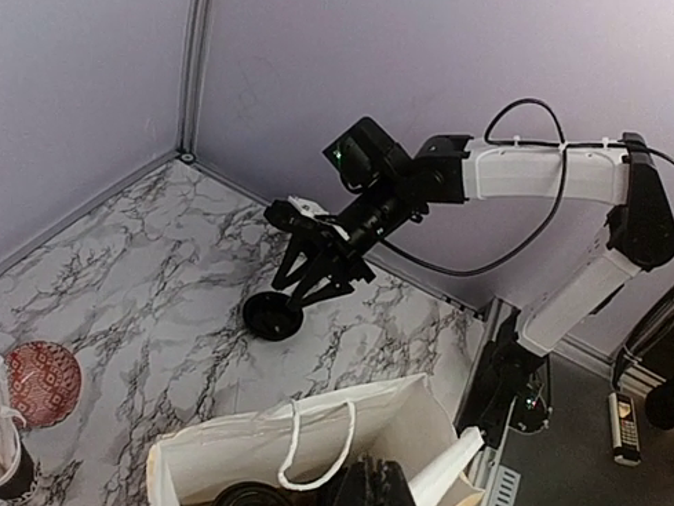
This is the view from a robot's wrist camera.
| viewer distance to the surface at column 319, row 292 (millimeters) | 549 |
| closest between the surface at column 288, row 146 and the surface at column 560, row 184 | surface at column 560, row 184 |
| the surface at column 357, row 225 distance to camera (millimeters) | 538 |
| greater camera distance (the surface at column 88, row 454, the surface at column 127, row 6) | surface at column 127, row 6 |
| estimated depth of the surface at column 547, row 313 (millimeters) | 535 |
